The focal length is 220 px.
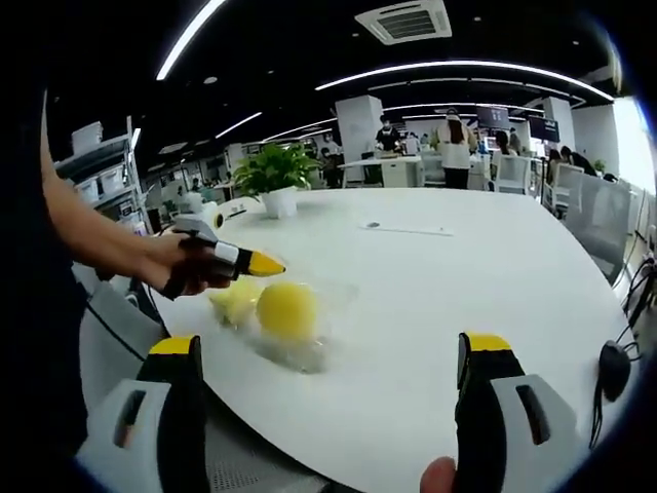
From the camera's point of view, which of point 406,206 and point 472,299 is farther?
point 406,206

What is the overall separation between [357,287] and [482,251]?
308 mm

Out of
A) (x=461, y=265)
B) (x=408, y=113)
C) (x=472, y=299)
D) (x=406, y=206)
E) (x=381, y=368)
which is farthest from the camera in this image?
(x=408, y=113)

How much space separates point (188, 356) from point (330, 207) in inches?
35.06

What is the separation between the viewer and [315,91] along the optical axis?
13.827 feet

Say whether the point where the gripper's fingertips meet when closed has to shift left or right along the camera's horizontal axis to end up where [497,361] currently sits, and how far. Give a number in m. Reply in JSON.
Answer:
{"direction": "right", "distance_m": 0.057}

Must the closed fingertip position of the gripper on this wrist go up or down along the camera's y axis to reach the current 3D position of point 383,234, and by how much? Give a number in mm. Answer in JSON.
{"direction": "up", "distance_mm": 77}

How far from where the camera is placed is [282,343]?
290 millimetres

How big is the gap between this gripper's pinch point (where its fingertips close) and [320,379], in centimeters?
15.0

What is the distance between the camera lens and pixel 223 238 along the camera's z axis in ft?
2.678

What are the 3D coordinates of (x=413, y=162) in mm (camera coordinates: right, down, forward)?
(1260, -1207, 2955)

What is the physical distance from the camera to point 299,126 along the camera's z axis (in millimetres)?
5481

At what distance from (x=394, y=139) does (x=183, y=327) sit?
4428mm

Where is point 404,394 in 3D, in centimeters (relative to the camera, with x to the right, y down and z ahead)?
(8.3, 16.8, 18.5)

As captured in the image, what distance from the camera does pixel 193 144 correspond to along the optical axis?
4.932 meters

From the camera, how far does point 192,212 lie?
0.273m

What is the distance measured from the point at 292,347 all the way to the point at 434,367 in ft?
0.640

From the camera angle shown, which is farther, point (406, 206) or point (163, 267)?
point (406, 206)

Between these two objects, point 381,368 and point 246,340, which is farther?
point 246,340

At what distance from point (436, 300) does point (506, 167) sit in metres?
2.393

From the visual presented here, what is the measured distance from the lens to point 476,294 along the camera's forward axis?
29.8 cm

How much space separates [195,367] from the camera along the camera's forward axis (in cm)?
7.0

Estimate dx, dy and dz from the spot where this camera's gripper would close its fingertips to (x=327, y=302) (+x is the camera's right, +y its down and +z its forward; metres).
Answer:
(-0.015, 0.049, 0.239)

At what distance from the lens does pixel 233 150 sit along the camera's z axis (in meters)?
5.397

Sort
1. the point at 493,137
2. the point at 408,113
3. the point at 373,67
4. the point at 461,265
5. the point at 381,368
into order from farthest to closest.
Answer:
the point at 408,113 > the point at 373,67 > the point at 493,137 > the point at 461,265 > the point at 381,368

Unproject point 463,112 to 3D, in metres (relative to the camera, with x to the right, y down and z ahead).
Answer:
(4.124, -4.017, 4.846)

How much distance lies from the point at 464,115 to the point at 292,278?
7.493 meters
